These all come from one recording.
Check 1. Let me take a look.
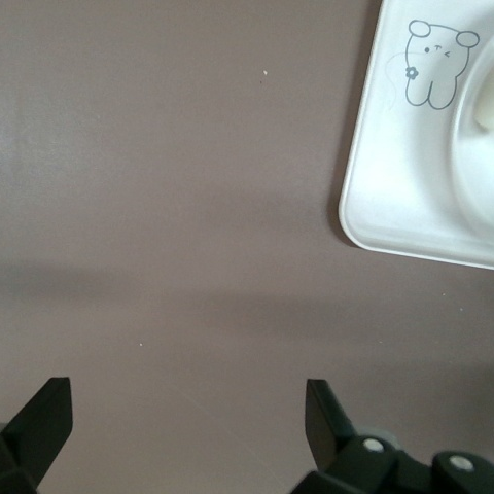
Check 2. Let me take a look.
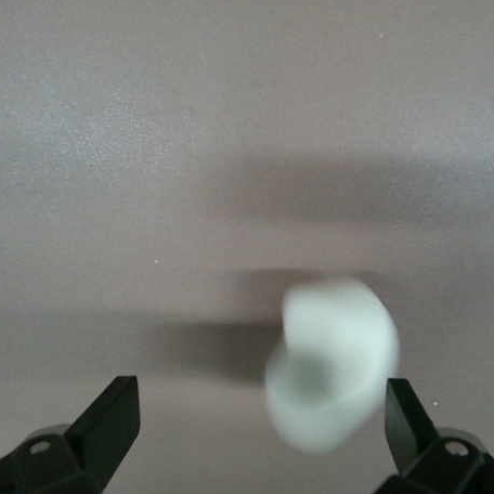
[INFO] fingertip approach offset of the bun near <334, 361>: 53 mm
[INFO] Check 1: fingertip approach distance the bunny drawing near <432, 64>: 172 mm
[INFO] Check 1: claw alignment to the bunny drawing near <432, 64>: 186 mm right; 198 mm up
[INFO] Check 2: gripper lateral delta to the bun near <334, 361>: 34 mm right
